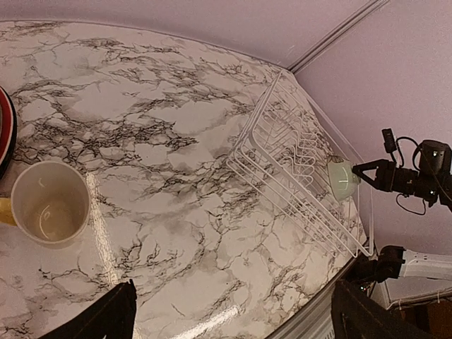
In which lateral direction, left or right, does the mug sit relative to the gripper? left
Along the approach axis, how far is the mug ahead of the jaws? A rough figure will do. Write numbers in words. one hundred thirty-five millimetres
